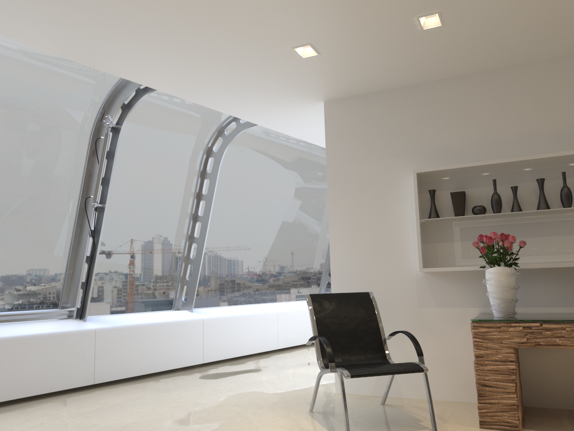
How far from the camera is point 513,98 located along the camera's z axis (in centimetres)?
437

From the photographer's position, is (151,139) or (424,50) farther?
(151,139)

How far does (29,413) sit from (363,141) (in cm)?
391

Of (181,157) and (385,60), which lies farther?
(181,157)

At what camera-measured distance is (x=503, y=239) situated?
152 inches

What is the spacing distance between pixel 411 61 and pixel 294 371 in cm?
375

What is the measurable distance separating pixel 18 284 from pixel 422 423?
4156 mm

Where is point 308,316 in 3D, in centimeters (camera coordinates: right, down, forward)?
(35, 169, 834)

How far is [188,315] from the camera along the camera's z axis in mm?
6522

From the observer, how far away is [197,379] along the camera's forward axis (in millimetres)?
5679

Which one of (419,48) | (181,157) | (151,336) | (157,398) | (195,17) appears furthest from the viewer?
(181,157)

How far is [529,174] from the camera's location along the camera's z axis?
13.4ft

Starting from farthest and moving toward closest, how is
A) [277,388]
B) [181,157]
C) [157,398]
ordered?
[181,157] > [277,388] > [157,398]

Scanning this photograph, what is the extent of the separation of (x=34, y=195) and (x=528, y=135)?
4.78 m

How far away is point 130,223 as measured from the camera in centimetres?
606

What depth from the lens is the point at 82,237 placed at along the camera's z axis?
5485mm

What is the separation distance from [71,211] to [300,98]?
9.14 ft

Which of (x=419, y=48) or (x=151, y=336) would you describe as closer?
(x=419, y=48)

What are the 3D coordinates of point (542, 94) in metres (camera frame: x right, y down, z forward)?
(2.19, -1.04, 4.27)

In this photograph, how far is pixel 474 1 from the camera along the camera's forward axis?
11.0 feet

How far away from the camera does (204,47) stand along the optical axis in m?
3.90

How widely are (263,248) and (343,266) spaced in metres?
3.31

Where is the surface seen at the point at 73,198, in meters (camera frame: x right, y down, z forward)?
(-2.34, -0.18, 5.44)
